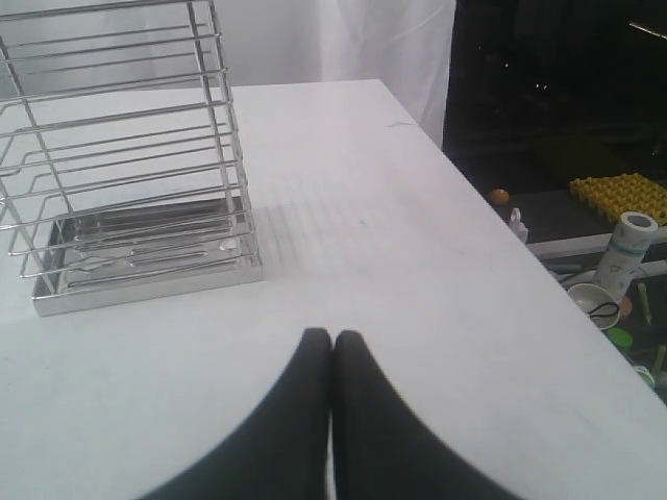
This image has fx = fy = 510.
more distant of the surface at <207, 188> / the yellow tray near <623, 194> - the yellow tray near <623, 194>
